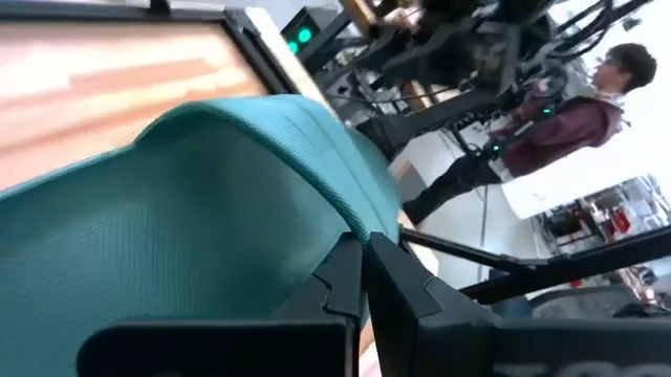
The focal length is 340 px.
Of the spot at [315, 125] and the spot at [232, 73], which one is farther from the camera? the spot at [232, 73]
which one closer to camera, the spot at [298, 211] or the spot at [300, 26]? the spot at [298, 211]
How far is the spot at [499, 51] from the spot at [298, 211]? 29.6 centimeters
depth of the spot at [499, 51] 33.1 centimeters
